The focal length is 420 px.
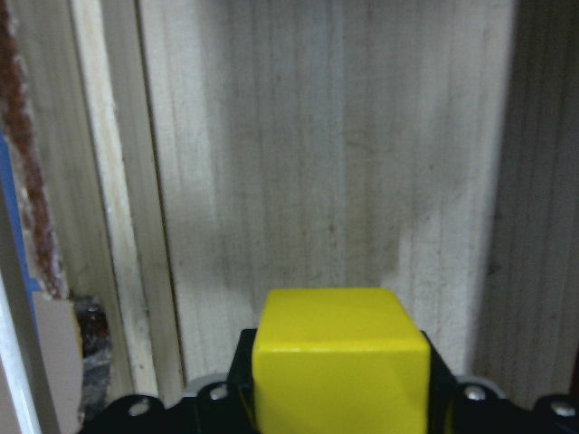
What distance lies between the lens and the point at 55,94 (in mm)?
106

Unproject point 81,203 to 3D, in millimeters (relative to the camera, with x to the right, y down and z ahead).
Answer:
(-59, -4, 118)

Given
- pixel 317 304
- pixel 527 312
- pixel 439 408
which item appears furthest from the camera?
pixel 527 312

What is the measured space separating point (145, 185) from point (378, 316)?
93 millimetres

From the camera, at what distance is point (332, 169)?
173mm

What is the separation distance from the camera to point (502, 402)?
4.18 inches

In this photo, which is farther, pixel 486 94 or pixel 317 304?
pixel 486 94

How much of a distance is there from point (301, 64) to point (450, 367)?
156mm

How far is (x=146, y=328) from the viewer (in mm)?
146

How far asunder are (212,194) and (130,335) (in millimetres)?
62

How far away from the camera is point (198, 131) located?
16.5 centimetres

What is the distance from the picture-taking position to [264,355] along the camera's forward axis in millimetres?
118

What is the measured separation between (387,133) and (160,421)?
13.0cm

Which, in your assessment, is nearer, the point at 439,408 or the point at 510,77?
the point at 439,408

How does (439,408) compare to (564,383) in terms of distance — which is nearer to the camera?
(439,408)

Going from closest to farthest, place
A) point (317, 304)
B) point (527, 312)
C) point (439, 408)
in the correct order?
point (439, 408)
point (317, 304)
point (527, 312)

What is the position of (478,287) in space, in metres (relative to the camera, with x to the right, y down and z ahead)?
(0.085, 0.032, 0.192)

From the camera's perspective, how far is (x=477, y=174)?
178 mm

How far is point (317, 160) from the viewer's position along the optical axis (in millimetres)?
172

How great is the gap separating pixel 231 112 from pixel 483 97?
0.334ft

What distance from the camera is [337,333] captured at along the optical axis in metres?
0.123

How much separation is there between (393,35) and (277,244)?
95mm

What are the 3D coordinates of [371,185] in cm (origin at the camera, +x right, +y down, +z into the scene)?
(3.3, -1.4, 17.6)
